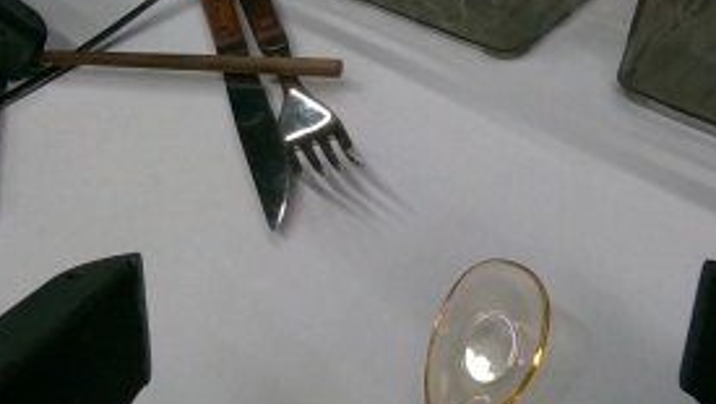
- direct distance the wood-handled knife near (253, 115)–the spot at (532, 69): 10.7 cm
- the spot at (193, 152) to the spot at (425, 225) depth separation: 3.8 cm
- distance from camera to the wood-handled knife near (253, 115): 21.2 cm
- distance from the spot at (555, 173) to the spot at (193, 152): 12.8 cm
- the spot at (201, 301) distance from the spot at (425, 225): 7.1 cm
